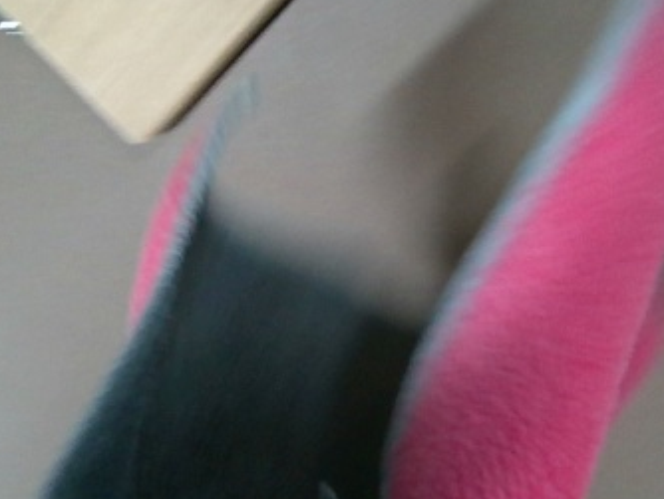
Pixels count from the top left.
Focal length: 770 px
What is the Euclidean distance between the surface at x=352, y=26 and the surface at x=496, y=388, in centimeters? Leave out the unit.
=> 16.6
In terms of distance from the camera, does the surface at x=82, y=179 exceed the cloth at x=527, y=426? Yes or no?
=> Yes
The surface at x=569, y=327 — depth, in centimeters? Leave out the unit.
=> 17.9
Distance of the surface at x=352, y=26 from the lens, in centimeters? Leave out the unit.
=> 28.7
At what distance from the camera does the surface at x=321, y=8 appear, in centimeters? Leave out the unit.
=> 28.8
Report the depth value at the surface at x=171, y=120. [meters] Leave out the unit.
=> 0.310
